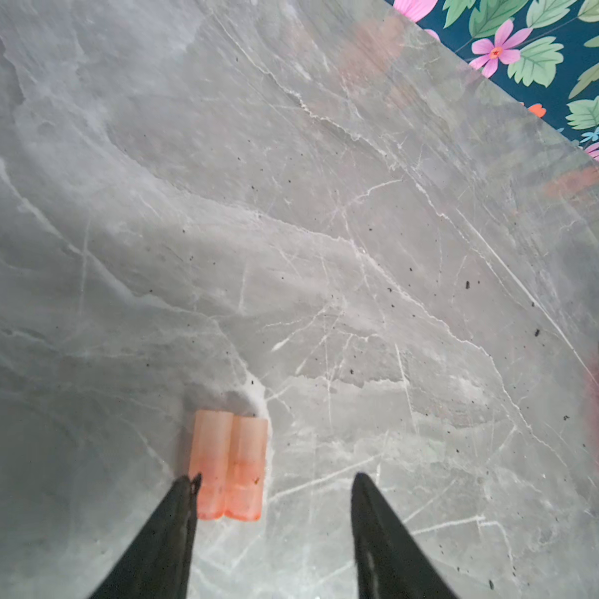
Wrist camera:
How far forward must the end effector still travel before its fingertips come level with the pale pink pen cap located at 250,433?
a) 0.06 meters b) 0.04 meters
b
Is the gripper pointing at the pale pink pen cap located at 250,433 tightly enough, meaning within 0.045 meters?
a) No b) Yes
b
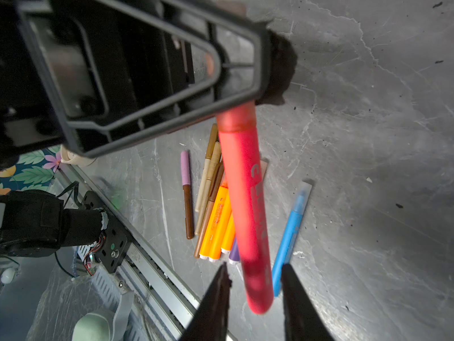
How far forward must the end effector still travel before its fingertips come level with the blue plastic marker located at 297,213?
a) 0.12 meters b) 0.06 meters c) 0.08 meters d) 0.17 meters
a
